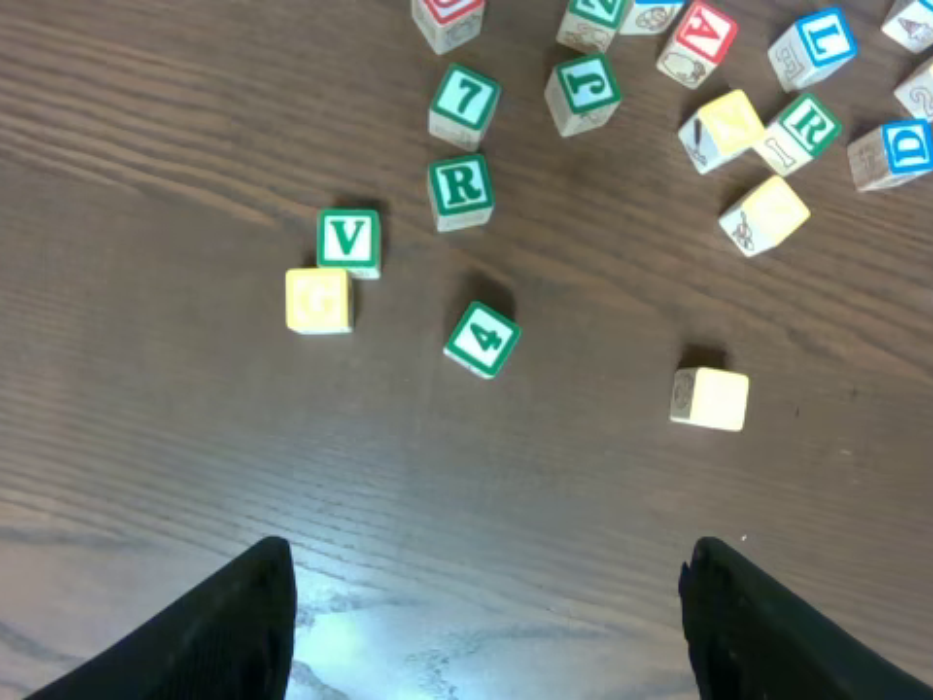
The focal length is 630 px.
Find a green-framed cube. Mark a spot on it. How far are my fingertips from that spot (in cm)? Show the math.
Where the fingertips would meet: pixel (477, 573), depth ≈ 9.5 cm
Green-framed cube: pixel (483, 341), depth ≈ 32.6 cm
Forward = object depth − fingertip depth = 32.6 − 9.5 = 23.1 cm
Right of the fingertips ≈ 0.0 cm
Down from the fingertips ≈ -3.8 cm
Straight-line distance = √(forward² + right² + down²) = √(23.1² + 0.0² + (-3.8)²) = 23.4 cm
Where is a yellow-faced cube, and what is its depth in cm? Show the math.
Pixel: (317, 288)
Opposite edges: (286, 301), (350, 301)
Apparent size = 350 − 286 = 64 px
Physical size ≈ 3.2 cm
Distance from the camera = focal length × physical size ÷ apparent size = 630 × 3.2 ÷ 64 = 31.5 cm
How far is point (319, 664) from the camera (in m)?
0.34
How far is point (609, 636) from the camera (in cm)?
35.1
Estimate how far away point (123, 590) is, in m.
0.33
